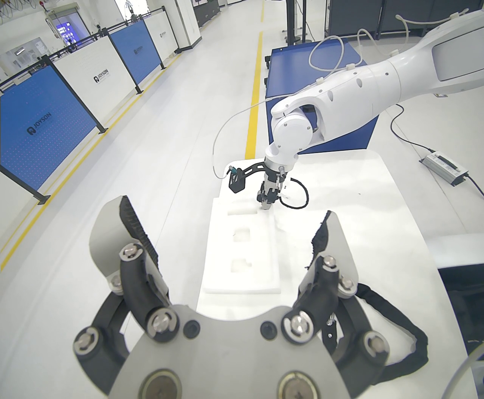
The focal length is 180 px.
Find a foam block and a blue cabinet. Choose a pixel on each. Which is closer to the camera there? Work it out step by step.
Foam block: at (242, 256), depth ≈ 50.2 cm
Blue cabinet: at (293, 75), depth ≈ 73.9 cm
Compare the depths: 50.2 < 73.9
Answer: foam block
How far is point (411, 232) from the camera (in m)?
0.465
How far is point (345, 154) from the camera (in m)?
0.690
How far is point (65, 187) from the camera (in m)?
2.166
